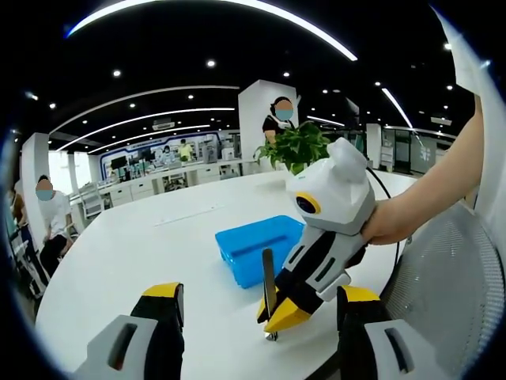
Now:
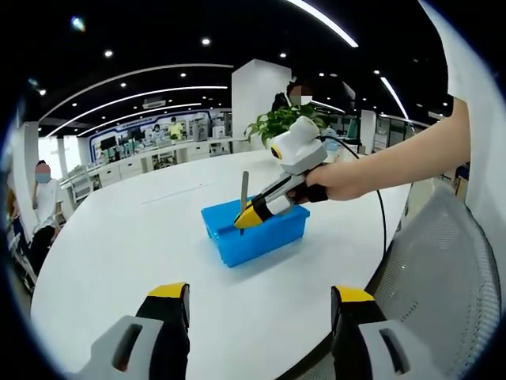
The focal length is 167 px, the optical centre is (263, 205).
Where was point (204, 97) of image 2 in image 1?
[212, 119]
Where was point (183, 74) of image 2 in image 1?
[190, 96]
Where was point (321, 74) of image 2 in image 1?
[324, 91]
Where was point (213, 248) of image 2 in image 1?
[227, 270]
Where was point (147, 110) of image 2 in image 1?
[157, 131]
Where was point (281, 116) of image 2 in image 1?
[289, 138]
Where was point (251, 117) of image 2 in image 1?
[258, 138]
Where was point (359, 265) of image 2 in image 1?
[369, 282]
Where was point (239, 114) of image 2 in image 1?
[246, 134]
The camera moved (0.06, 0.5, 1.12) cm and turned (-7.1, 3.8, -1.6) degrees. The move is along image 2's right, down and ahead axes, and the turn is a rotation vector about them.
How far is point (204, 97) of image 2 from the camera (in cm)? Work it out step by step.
In image 1: (212, 119)
Lens distortion: too large to triangulate
Depth ≈ 432.5 cm
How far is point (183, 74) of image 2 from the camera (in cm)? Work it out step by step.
In image 1: (190, 96)
Lens distortion: too large to triangulate
Depth ≈ 261.9 cm
